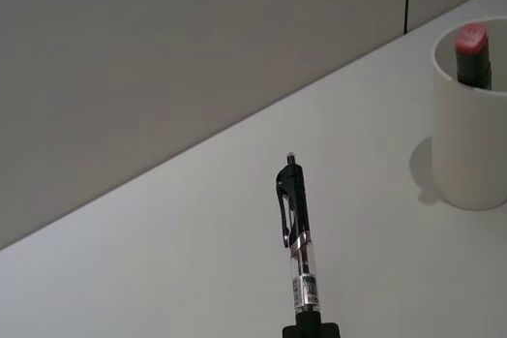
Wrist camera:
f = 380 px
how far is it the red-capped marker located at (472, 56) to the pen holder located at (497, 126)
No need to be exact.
about 2 inches
